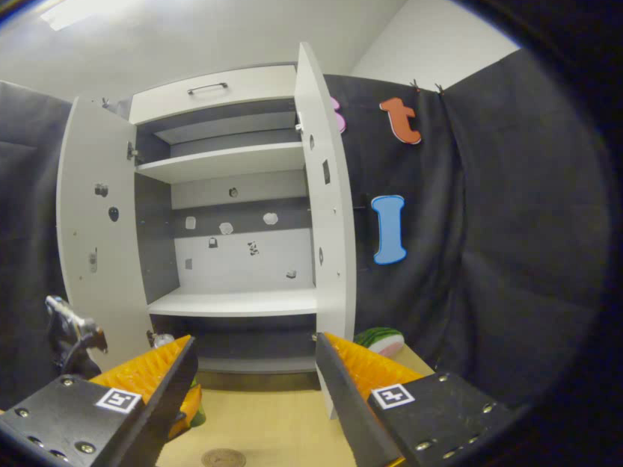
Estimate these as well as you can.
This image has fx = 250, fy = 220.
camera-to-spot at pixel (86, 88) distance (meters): 0.95
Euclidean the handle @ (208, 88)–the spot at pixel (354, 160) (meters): 0.62
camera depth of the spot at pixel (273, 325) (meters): 0.85
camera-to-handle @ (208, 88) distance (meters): 0.52
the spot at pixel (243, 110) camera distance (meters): 0.58
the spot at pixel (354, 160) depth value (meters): 0.94
